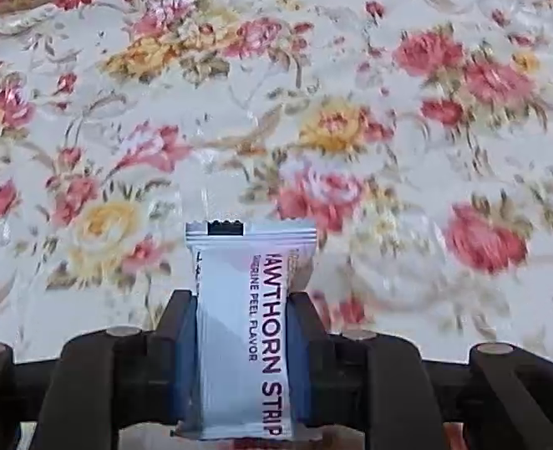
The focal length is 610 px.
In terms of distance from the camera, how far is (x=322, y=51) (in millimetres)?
245

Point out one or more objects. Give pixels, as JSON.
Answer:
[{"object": "hawthorn strip packet", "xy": [248, 335]}]

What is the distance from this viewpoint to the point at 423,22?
0.248m

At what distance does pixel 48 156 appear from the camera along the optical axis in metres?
0.228

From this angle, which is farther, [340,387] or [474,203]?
[474,203]

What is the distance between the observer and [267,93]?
0.235 metres

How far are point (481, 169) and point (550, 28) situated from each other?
0.085 metres

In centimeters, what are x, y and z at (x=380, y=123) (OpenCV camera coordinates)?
(3.8, -3.6, 22.2)

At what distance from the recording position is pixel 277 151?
0.218 metres

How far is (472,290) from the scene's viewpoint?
0.183 metres

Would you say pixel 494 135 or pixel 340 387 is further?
pixel 494 135

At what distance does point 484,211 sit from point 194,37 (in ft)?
0.464

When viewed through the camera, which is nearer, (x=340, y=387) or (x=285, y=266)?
(x=340, y=387)

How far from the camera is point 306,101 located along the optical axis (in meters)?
0.231

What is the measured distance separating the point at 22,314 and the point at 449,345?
0.134 metres

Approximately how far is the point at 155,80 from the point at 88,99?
29 millimetres

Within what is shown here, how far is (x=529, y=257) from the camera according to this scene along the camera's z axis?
0.187 meters

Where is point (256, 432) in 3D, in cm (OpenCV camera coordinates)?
(-0.4, 4.2, 12.1)
